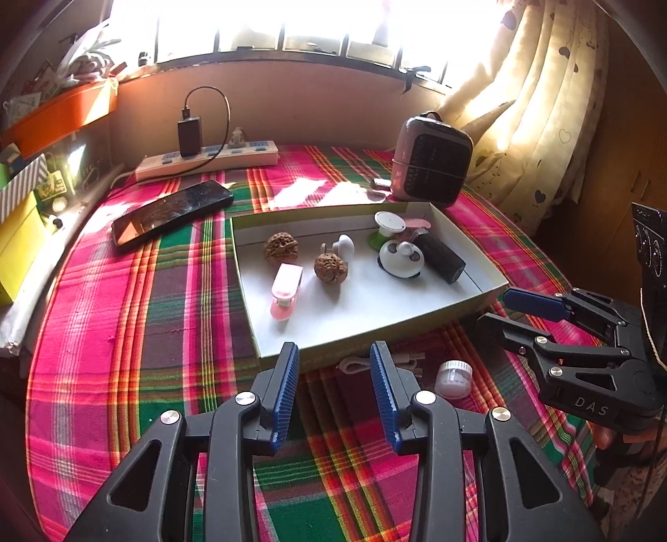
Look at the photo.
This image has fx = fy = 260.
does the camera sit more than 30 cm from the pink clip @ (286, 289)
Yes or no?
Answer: no
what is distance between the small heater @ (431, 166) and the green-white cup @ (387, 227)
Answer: approx. 15.6 cm
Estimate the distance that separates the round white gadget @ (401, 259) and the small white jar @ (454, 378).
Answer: approx. 12.6 cm
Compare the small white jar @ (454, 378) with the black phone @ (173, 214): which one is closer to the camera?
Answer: the small white jar
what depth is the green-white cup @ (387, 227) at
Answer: approx. 24.7 cm
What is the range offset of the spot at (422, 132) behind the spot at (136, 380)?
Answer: approx. 15.1 cm
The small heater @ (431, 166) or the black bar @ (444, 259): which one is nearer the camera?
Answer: the black bar
